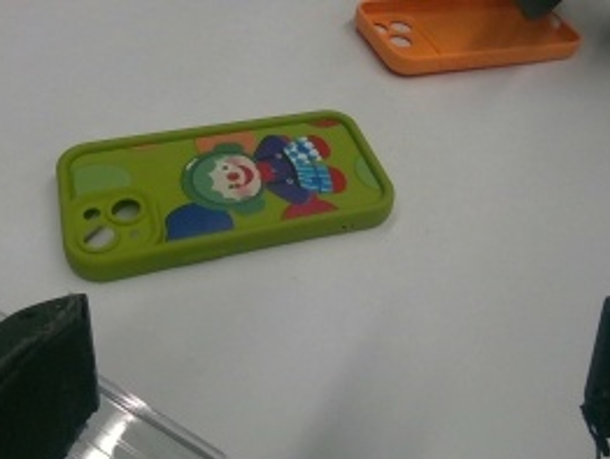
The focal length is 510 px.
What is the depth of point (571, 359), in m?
0.214
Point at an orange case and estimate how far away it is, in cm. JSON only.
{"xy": [431, 36], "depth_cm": 35.2}
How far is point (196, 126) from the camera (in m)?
0.276
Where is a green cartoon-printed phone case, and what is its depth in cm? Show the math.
Position in the image: (185, 196)
Edge pixels: (62, 216), (382, 170)
Size in the image = sqrt((382 - 62)^2 + (216 - 170)^2) = 323 px
True size ≈ 14.9 cm
Depth = focal length * true size / size in the image = 510 * 14.9 / 323 = 23.5 cm
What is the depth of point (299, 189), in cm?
23.9
